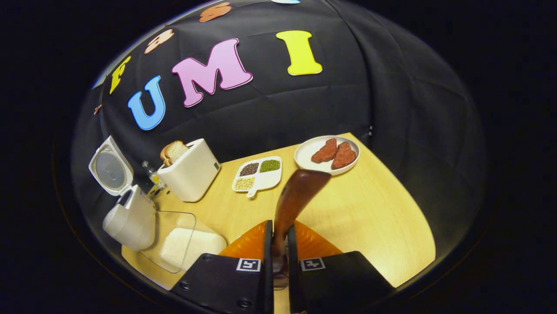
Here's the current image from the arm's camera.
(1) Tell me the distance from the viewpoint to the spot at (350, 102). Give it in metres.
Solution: 0.571 metres
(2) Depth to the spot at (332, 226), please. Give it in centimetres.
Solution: 21.3 centimetres
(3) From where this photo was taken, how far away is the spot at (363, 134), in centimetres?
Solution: 67.2 centimetres
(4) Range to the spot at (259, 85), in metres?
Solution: 0.509 metres
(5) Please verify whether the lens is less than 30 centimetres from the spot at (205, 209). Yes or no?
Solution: no
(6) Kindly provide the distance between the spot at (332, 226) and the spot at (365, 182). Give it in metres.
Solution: 0.139 metres
